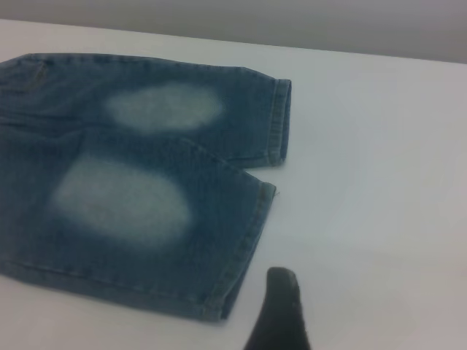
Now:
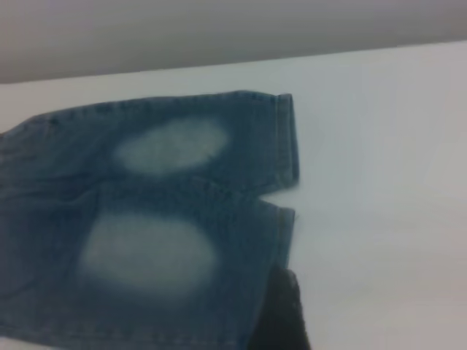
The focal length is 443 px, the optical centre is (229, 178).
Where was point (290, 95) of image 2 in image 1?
[289, 81]
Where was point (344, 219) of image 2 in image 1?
[322, 204]
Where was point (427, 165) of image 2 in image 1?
[410, 168]
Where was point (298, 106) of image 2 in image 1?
[295, 93]
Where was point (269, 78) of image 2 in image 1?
[272, 63]
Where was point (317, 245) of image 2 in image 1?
[292, 223]
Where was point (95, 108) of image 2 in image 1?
[94, 57]
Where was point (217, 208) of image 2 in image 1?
[200, 171]
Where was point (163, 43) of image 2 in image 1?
[172, 11]
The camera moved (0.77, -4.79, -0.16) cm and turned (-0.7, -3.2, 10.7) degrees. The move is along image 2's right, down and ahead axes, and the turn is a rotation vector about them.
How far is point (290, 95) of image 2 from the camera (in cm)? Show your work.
Same point in image 1: (289, 81)
Lens distortion: small
Corrected for the turn = (289, 81) rotated by (0.7, 3.2, -10.7) degrees = (295, 63)
Shift in y = 63 − 95 = -32 px
Pixels from centre = 63 − 178 = -115 px
Depth = (focal length × move down − pixels from centre × move ahead) / shift = (443 × (-4.79) − (-115) × (-0.16)) / (-32) = (-2121.97 − 18.4) / (-32) = -2140.37 / (-32) = 66.9 cm
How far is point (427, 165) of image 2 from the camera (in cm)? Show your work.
Same point in image 1: (410, 168)
Lens distortion: small
Corrected for the turn = (410, 168) rotated by (0.7, 3.2, -10.7) degrees = (434, 126)
Shift in y = 126 − 165 = -39 px
Pixels from centre = 126 − 178 = -52 px
Depth = (focal length × move down − pixels from centre × move ahead) / shift = (443 × (-4.79) − (-52) × (-0.16)) / (-39) = (-2121.97 − 8.32) / (-39) = -2130.29 / (-39) = 54.6 cm
